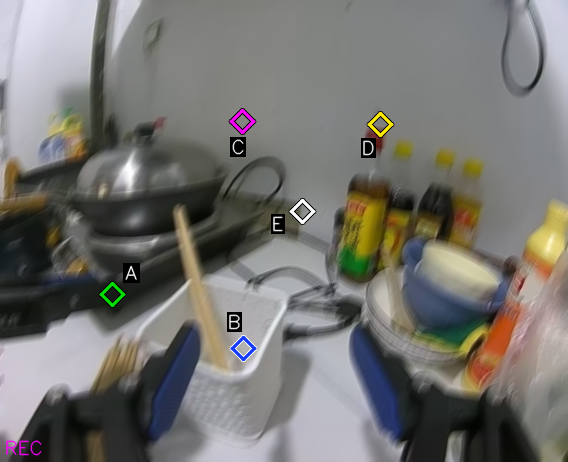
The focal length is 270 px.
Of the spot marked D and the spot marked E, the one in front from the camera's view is the spot marked D.
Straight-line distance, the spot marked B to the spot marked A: 176 millimetres.
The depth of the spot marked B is 279 millimetres.
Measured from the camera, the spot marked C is 638 millimetres away.
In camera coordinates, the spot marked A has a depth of 142 millimetres.
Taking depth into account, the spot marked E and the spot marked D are 266 millimetres apart.
